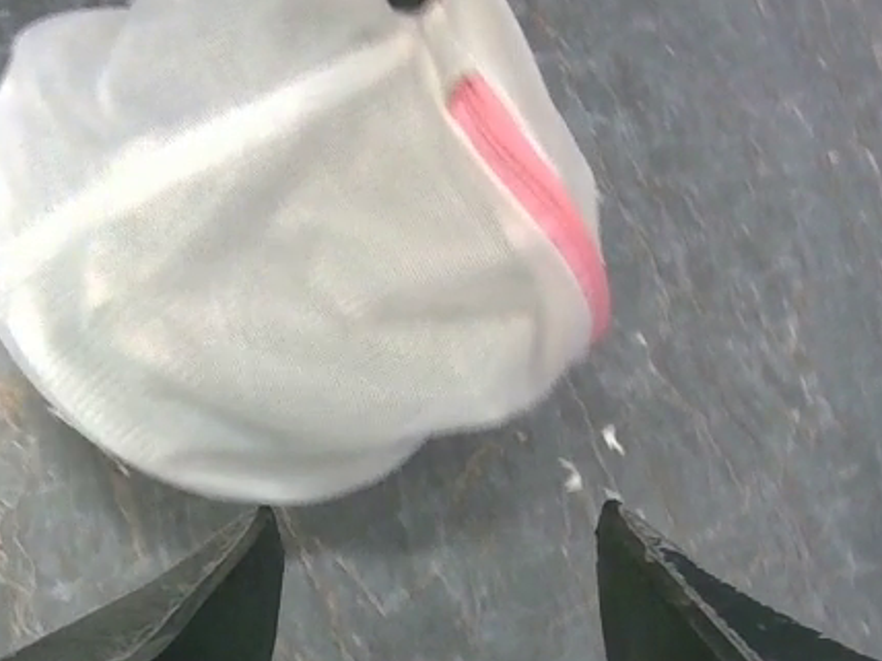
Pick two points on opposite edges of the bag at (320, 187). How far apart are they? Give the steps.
Real size: about 14.9 cm
Opposite edges: (6, 345), (541, 78)
Apparent size = sqrt((541 - 6)^2 + (345 - 78)^2) = 598 px
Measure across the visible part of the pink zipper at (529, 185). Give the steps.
Real size: about 7.3 cm
Opposite edges: (462, 79), (610, 314)
Apparent size = sqrt((610 - 462)^2 + (314 - 79)^2) = 278 px
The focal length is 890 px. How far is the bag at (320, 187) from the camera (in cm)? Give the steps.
Depth = focal length * real size / apparent size = 890 * 14.9 / 598 = 22.2 cm
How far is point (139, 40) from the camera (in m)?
0.234
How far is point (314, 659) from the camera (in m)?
0.292
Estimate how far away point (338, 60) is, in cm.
22.2
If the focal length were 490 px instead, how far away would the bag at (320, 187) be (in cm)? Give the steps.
Depth = focal length * real size / apparent size = 490 * 14.9 / 598 = 12.2 cm
